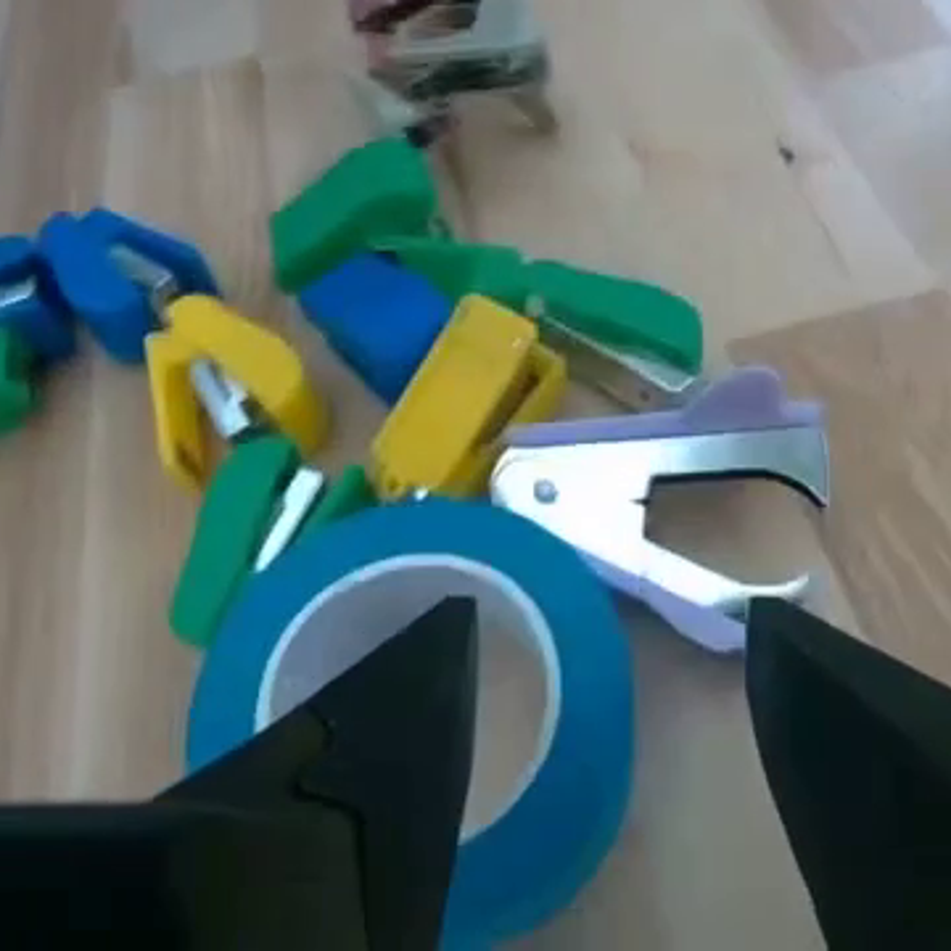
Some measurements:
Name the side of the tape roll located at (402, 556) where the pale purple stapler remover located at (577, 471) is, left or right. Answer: right
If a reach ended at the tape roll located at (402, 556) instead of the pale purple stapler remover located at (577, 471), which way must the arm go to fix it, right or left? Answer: right
